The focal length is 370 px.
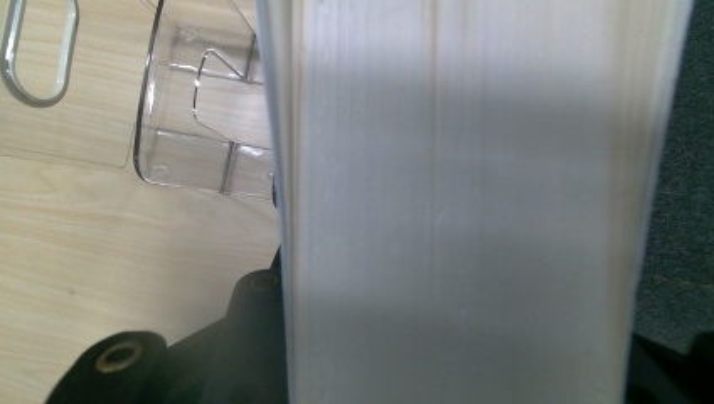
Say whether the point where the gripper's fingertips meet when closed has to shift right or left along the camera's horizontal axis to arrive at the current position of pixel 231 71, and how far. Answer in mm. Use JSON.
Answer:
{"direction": "left", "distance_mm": 118}

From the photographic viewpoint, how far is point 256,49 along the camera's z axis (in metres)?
0.32

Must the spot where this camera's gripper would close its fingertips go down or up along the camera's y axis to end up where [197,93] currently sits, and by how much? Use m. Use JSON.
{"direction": "up", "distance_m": 0.105}

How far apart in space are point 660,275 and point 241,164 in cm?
105.2

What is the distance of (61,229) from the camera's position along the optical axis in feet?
1.07

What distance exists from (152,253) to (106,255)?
43mm

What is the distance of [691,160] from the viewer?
89.2 centimetres

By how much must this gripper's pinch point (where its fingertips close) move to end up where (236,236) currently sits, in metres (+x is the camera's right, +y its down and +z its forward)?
(-0.112, 0.021, 0.204)

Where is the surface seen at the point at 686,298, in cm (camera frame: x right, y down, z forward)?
(80.8, 23.5, 88.6)

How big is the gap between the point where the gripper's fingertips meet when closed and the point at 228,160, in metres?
0.24

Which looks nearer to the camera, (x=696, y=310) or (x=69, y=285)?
(x=69, y=285)

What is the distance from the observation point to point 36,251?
1.077 feet

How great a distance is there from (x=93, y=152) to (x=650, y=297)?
1.15 m

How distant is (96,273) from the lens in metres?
0.32

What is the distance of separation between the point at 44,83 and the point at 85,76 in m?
0.04

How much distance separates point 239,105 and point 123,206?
0.452 ft

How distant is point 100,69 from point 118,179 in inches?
3.98

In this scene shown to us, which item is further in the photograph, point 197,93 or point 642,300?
point 642,300

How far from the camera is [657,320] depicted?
89.1 cm

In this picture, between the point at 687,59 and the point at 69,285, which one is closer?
the point at 69,285

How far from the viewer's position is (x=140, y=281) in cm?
32.1

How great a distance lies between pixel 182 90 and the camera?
32.2 cm

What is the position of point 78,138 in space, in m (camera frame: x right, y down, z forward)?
(-0.251, -0.058, 0.328)

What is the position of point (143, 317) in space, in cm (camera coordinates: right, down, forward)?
(-18.7, 10.1, 32.0)

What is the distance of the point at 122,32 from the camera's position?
1.073 ft
